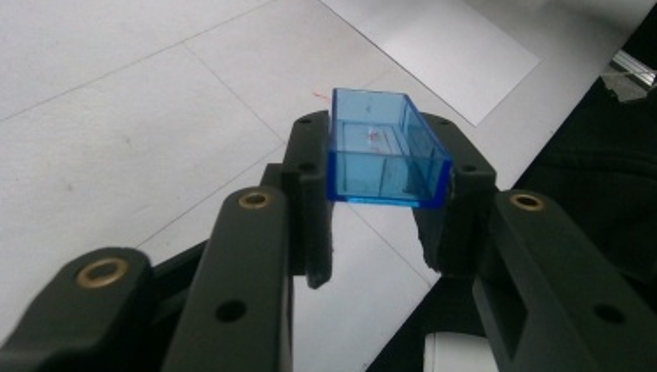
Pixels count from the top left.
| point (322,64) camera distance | 244mm |
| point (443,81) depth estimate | 258mm |
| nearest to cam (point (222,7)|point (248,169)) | point (248,169) |
